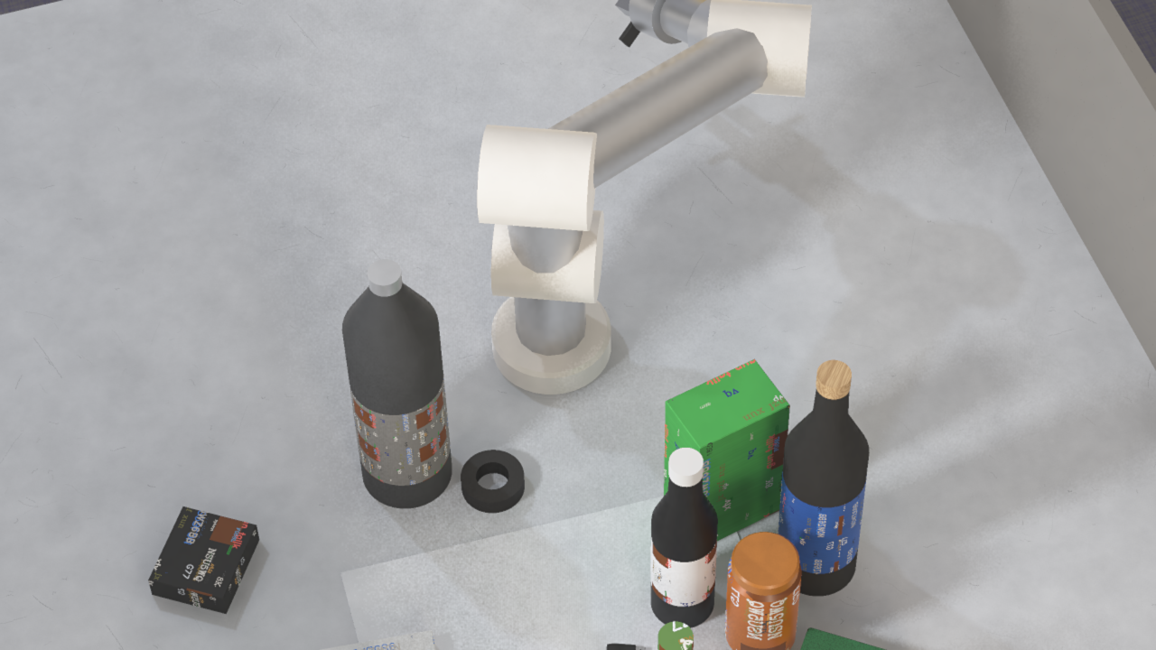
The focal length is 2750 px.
### Give me the depth of the bottle at (684, 545).
A. 4.8m
B. 2.5m
B

### Any idea how far the bottle at (684, 545) is from the box at (204, 560)?
A. 0.5m
B. 0.2m
C. 0.3m
D. 0.1m
A

### So how far away from us is the box at (204, 560) in this picture?
A. 24.4m
B. 5.5m
C. 11.6m
D. 2.6m
D

### Find the real distance, not the image one, between the surface at (779, 32) and the surface at (711, 480).
A. 0.5m
B. 0.2m
A

### Distance, the surface at (33, 390) to the surface at (525, 219)?
A. 1.7m
B. 0.6m
C. 1.0m
D. 3.0m
B

### Length of the straight line joining the surface at (733, 454) and the surface at (363, 311)?
A. 0.4m
B. 0.8m
A

### Along the viewing direction, how far away is the surface at (560, 163)?
A. 0.9m
B. 1.5m
C. 4.0m
D. 2.5m
D

### Depth to the surface at (711, 480), please.
A. 4.7m
B. 1.4m
C. 2.5m
C

